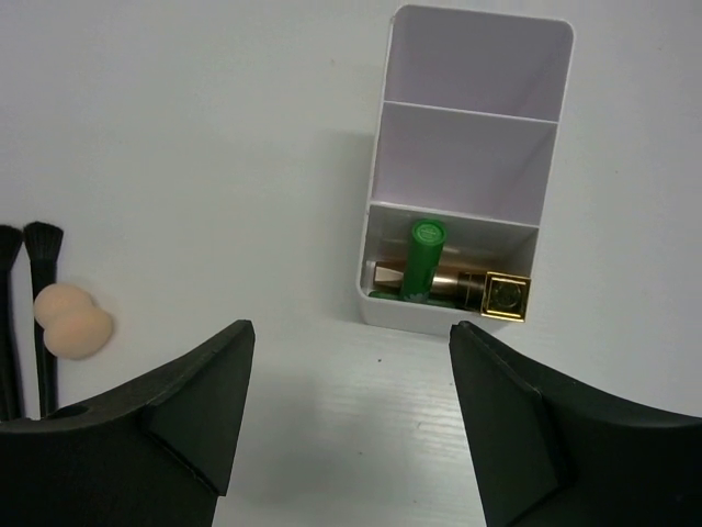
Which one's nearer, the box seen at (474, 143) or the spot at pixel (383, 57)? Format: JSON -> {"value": "box seen at (474, 143)"}
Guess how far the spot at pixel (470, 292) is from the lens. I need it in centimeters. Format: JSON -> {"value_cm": 27}
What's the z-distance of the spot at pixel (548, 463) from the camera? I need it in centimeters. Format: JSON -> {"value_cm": 8}
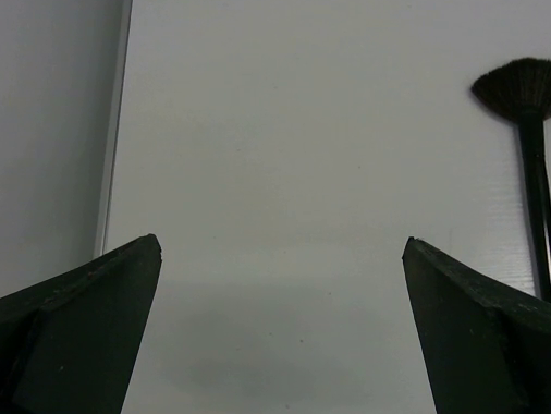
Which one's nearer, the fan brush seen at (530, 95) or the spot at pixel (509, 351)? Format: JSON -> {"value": "spot at pixel (509, 351)"}
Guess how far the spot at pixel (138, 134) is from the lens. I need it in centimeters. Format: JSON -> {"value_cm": 41}
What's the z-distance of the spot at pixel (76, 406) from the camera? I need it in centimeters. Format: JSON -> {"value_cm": 10}
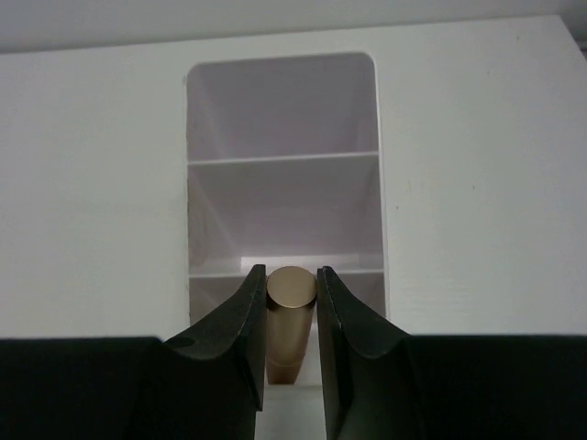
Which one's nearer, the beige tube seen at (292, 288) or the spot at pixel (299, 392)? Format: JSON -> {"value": "beige tube seen at (292, 288)"}
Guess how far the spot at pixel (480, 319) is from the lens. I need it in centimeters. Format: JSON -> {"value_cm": 24}
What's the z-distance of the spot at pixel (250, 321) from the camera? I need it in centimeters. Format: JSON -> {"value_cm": 9}
